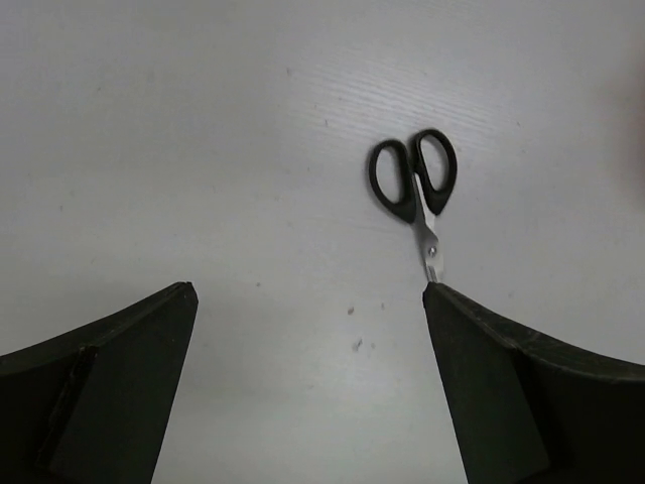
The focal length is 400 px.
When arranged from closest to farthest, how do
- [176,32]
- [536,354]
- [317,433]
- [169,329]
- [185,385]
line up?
[536,354] → [169,329] → [176,32] → [185,385] → [317,433]

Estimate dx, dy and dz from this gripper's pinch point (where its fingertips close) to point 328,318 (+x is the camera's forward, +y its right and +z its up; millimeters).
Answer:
(140, 8, -35)

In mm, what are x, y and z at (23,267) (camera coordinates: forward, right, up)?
(255, -197, -13)

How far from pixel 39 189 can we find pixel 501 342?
282 mm

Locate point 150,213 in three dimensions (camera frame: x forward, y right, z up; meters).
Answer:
(0.262, -0.117, 0.023)

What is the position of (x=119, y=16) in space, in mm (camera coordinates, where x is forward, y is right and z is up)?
(245, -129, 145)

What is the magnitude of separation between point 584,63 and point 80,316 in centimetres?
40.7

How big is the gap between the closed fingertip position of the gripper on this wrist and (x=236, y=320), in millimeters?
147

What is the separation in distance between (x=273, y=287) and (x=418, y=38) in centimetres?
20.2

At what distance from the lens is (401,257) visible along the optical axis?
29.2cm

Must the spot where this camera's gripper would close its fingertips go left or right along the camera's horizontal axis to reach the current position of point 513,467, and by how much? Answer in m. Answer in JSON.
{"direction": "right", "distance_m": 0.046}

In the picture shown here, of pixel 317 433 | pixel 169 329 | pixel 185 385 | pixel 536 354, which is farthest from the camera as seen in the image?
pixel 317 433

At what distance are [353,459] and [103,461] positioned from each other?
0.849 ft

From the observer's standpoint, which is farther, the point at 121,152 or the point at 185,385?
the point at 185,385

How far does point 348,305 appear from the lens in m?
0.29

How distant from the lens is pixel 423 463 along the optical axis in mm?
318

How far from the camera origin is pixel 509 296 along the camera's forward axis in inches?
12.19

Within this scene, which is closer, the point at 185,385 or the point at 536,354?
the point at 536,354

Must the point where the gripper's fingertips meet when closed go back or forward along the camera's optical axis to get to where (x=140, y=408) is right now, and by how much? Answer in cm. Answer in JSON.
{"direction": "back", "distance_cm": 4.3}

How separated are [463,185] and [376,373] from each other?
0.16m

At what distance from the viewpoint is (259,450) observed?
295mm

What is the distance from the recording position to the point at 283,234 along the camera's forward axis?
0.28m

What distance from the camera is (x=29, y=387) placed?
67 mm

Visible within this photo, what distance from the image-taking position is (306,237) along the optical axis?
28.0 cm

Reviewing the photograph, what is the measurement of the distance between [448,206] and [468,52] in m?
0.11

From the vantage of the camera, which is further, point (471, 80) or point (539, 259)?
point (539, 259)

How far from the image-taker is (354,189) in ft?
0.92
